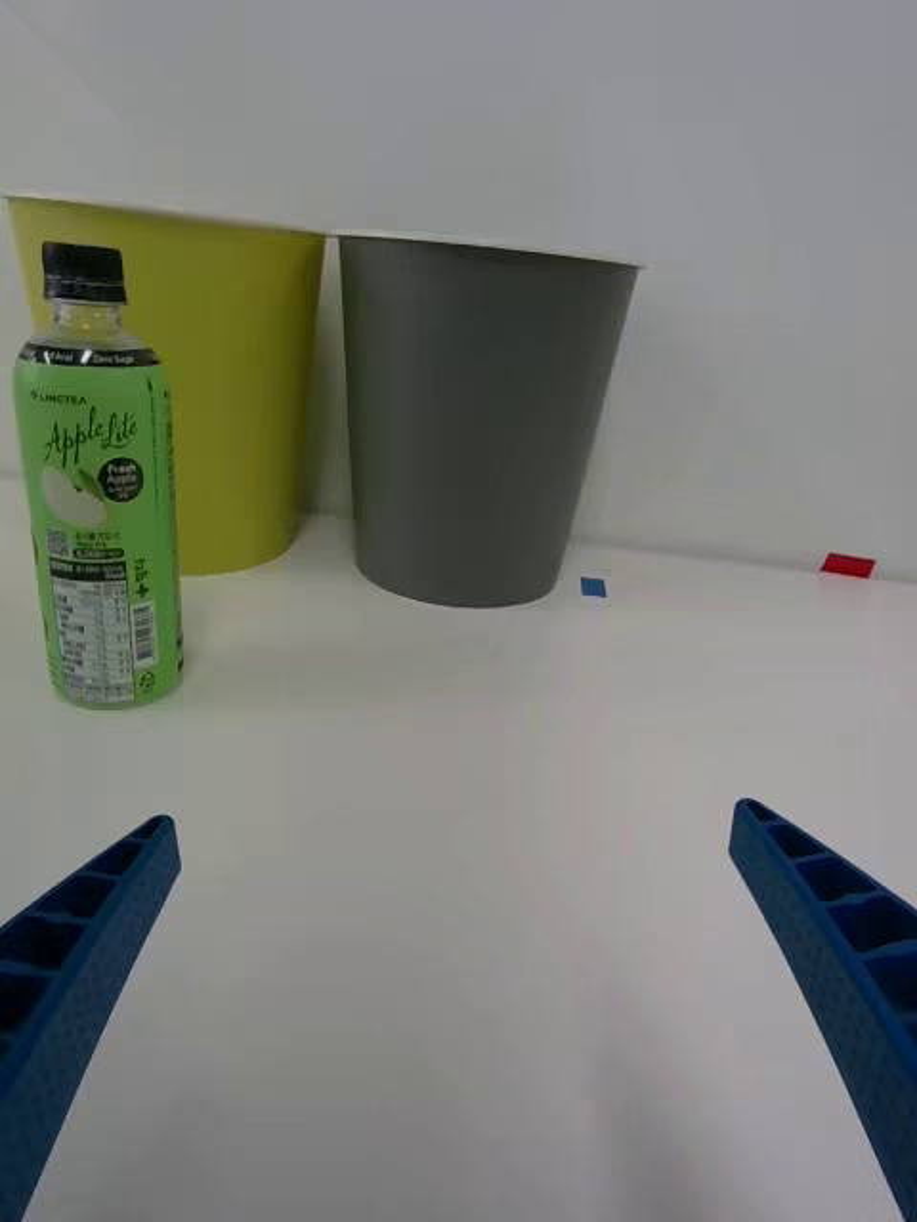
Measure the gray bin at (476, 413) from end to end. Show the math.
True size: about 22.6 cm
Opposite edges: (452, 603), (489, 246)
Size in pixels = sqrt((489 - 452)^2 + (603 - 246)^2) = 359 px
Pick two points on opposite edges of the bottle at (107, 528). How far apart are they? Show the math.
True size: about 20.2 cm
Opposite edges: (73, 245), (129, 704)
Size in pixels = sqrt((129 - 73)^2 + (704 - 245)^2) = 462 px
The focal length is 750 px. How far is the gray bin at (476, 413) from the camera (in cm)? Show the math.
Distance = focal length * true size / size in pixels = 750 * 22.6 / 359 = 47.2 cm
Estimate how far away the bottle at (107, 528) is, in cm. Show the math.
Distance = focal length * true size / size in pixels = 750 * 20.2 / 462 = 32.8 cm
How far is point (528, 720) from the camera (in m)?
0.398
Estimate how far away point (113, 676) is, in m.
0.355
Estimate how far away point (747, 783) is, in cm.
36.5
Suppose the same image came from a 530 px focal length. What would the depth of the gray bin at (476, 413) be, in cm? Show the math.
Distance = focal length * true size / size in pixels = 530 * 22.6 / 359 = 33.4 cm
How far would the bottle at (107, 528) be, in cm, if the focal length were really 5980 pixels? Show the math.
Distance = focal length * true size / size in pixels = 5980 * 20.2 / 462 = 261.5 cm
